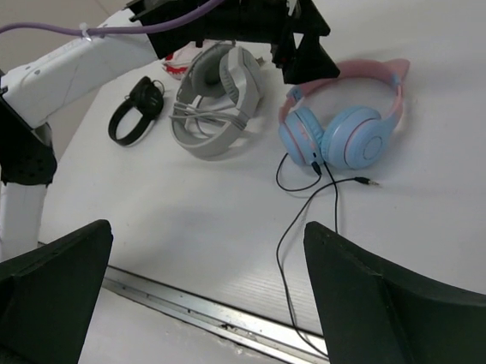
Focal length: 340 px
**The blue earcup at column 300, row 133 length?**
8 cm.

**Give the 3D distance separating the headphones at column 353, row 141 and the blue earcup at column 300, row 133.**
7 cm.

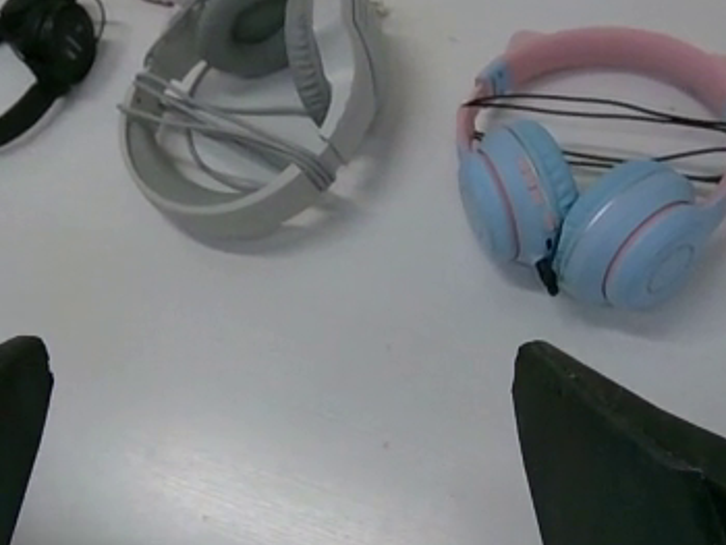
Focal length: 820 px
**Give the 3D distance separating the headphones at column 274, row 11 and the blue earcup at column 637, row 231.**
31 cm.

